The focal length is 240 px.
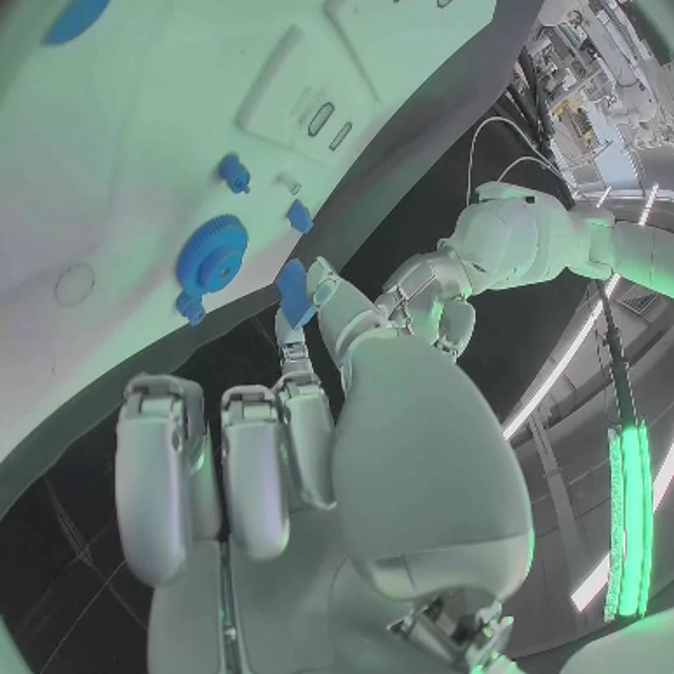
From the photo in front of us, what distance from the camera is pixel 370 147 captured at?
0.793ft

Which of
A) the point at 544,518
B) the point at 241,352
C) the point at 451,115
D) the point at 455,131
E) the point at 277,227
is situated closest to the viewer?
the point at 277,227

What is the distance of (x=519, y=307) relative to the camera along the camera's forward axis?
3.172 feet

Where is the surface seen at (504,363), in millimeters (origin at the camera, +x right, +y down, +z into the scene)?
(868, 95, 1030)

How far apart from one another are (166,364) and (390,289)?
267 millimetres

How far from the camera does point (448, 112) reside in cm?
29.3

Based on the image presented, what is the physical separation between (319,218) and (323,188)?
6.0cm

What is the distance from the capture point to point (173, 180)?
0.322ft

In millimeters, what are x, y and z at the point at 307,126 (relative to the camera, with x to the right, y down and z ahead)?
(-22, -116, 139)

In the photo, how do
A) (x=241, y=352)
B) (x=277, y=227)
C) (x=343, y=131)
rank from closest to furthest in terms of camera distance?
(x=343, y=131) < (x=277, y=227) < (x=241, y=352)

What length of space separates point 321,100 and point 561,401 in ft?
12.287

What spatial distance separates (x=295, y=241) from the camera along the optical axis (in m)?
0.300

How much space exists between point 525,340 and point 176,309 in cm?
140.7

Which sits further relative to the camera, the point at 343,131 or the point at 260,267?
the point at 260,267

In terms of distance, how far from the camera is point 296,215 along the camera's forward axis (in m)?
0.223

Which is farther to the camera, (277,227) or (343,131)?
(277,227)

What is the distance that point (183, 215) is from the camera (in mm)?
122

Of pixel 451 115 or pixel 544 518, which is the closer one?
pixel 451 115

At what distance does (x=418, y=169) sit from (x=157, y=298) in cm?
54.7

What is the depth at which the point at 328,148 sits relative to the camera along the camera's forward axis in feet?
0.585

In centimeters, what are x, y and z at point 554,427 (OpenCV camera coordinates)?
(281.3, 88.2, 212.9)

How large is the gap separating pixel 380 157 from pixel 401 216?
429mm

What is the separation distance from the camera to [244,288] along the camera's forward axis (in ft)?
0.926
